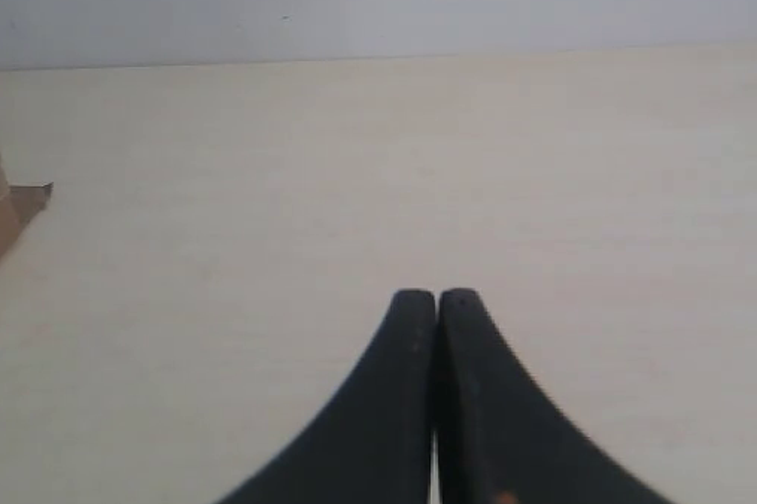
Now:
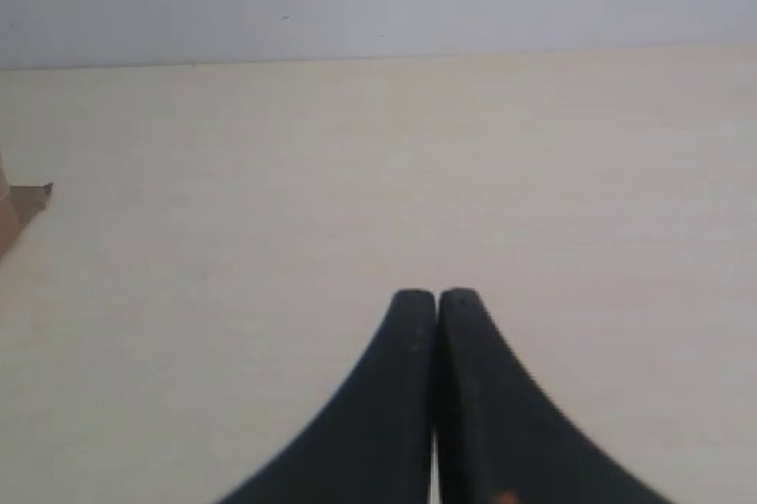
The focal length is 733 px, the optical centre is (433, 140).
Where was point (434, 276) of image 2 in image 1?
[434, 276]
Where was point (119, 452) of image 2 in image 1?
[119, 452]
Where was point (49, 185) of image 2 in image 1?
[50, 185]
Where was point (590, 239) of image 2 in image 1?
[590, 239]
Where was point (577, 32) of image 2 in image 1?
[577, 31]
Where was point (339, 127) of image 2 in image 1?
[338, 127]
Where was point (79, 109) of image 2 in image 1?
[79, 109]
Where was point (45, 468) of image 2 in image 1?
[44, 468]
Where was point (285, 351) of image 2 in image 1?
[284, 351]
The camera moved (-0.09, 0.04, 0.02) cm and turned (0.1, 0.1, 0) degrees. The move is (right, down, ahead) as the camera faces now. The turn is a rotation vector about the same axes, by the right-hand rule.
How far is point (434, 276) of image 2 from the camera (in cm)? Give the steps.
Match in image 1: (434, 276)
Lens distortion: small
With the camera's turn undone = (434, 276) rotated by (-0.1, -0.1, 0) degrees = (433, 277)
Disparity in x = 433 - 434 = -1 px, too small to triangulate
Estimated depth ~ 42.6 cm
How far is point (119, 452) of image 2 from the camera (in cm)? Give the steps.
Match in image 1: (119, 452)
Lens distortion: small
With the camera's turn undone = (119, 452) rotated by (-0.1, -0.1, 0) degrees = (117, 454)
Disparity in x = 117 - 119 = -2 px, too small to triangulate
Estimated depth ~ 33.0 cm
